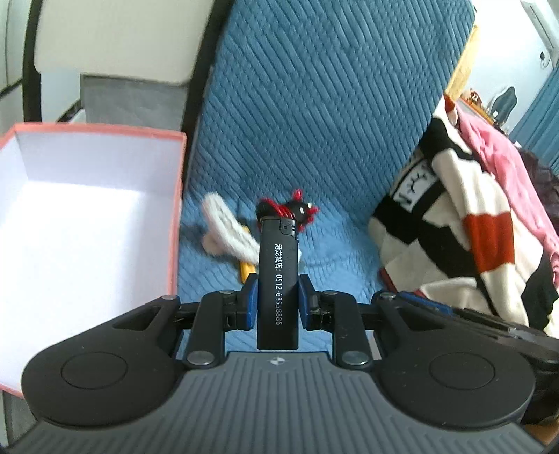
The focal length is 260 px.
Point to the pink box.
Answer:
(176, 210)

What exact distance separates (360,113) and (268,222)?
29.3 centimetres

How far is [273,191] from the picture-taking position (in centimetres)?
44.9

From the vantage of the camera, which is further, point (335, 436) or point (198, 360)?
point (198, 360)

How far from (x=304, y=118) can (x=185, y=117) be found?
0.559 feet

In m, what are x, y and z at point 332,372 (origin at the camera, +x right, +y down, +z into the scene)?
(0.013, 0.037, 0.055)

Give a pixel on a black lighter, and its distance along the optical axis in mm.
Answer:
(278, 279), 143 mm

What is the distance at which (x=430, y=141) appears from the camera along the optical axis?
1.341ft

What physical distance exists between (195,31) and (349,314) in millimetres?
349

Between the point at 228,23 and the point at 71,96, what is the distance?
703 mm

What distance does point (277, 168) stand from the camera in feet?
1.38

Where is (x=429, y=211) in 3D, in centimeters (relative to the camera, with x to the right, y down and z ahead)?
(25.8, -1.5, 40.1)

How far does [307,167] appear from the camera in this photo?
42.7cm

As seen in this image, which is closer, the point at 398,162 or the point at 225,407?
the point at 225,407

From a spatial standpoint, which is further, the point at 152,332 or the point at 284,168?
the point at 284,168

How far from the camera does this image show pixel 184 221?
389mm

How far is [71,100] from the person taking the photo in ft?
1.92

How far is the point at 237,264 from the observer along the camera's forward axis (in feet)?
1.20

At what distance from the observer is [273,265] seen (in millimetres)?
148
